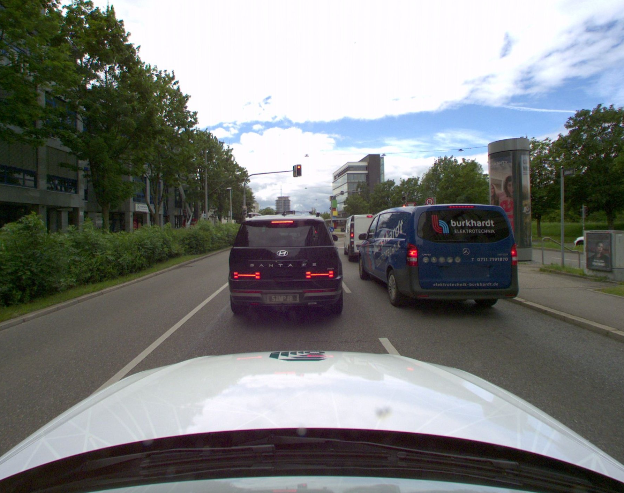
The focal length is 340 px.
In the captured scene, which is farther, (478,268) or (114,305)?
(114,305)

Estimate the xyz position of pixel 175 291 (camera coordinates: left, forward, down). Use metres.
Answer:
(3.37, 8.19, 1.09)

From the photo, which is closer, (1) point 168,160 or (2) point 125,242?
(2) point 125,242

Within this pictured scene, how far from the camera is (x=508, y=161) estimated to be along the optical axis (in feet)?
44.8

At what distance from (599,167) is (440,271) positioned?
37.9 m

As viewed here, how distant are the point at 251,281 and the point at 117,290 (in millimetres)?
5596

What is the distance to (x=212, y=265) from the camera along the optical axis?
1381 cm

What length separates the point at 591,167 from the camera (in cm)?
3464

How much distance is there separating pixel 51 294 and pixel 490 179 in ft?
50.9

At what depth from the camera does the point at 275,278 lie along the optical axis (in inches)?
199

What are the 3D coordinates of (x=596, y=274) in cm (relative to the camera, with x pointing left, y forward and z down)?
(-689, 872, 65)

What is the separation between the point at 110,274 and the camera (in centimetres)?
986

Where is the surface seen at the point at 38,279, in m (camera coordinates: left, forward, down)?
(5.86, 6.97, 0.69)

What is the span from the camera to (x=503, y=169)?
45.2ft

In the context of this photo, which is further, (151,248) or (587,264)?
(151,248)

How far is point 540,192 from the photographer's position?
3327cm

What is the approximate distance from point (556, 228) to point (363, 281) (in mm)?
42951

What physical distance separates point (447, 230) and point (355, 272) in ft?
17.6

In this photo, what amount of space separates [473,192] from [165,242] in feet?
142

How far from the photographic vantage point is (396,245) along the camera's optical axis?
20.4 ft

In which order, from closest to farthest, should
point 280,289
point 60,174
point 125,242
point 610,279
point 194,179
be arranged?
point 280,289 → point 610,279 → point 125,242 → point 60,174 → point 194,179

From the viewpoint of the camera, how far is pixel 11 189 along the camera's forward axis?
17317 mm

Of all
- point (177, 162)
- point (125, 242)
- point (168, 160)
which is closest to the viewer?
point (125, 242)
